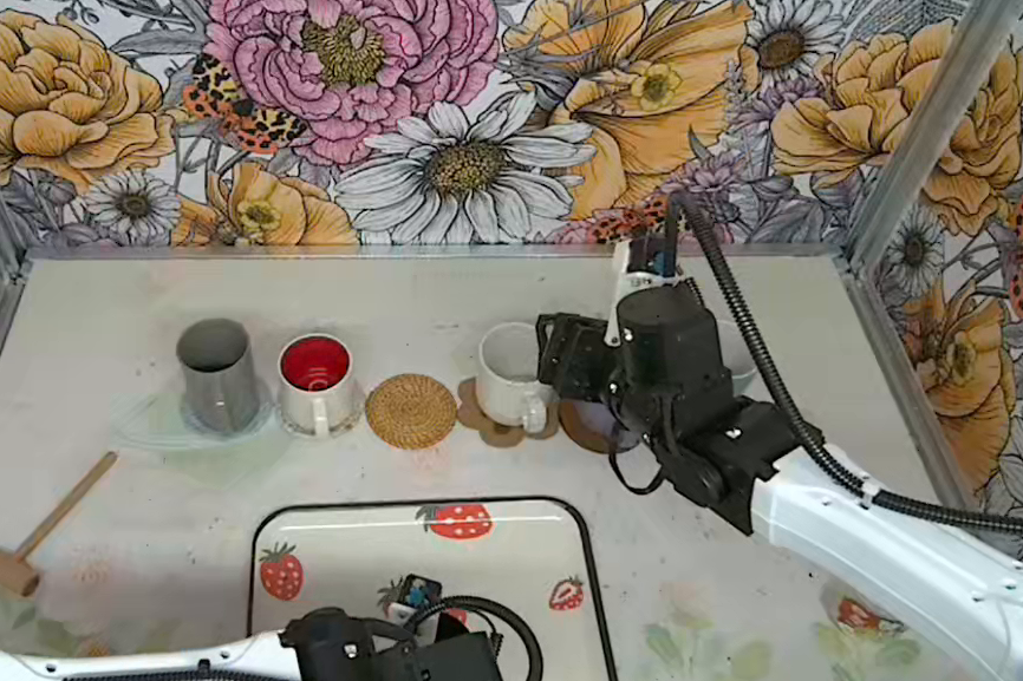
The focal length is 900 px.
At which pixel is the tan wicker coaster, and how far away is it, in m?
(412, 412), 1.071 m
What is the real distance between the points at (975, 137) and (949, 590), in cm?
78.1
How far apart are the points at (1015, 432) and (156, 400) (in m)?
0.98
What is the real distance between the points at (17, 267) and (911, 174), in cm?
121.4
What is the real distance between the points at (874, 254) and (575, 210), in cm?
43.0
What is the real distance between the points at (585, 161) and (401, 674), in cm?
77.7
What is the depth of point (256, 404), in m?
1.07
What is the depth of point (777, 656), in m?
0.88
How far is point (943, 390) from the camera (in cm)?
112.0
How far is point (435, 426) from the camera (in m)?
1.05
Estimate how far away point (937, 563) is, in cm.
49.5
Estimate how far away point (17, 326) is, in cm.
115.3
